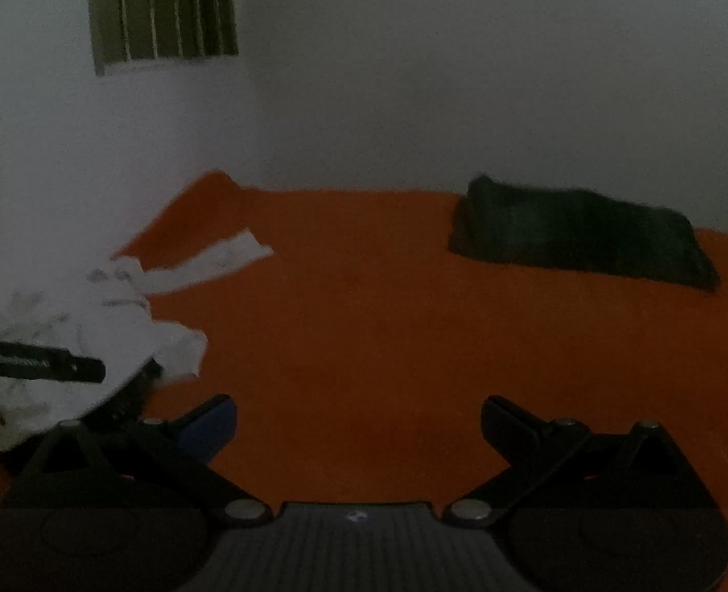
the point at (144, 205) rearward offset from the point at (433, 368) ... 38.7 cm.
estimated depth of the point at (265, 359) ... 48.0 cm.
true distance the point at (265, 359) to the point at (627, 453) ... 45.6 cm.
the point at (458, 296) ↔ the point at (433, 368) distance ... 16.4 cm.
